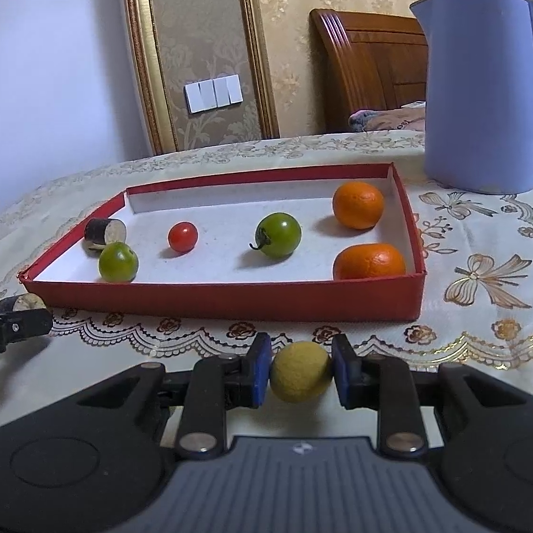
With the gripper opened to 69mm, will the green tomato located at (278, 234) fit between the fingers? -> yes
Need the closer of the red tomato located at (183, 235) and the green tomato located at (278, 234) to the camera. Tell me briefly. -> Looks like the green tomato.
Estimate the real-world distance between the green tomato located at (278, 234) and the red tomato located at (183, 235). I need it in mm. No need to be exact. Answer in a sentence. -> The distance is about 95mm.
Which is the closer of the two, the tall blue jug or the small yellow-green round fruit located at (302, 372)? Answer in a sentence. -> Pretty sure it's the small yellow-green round fruit.
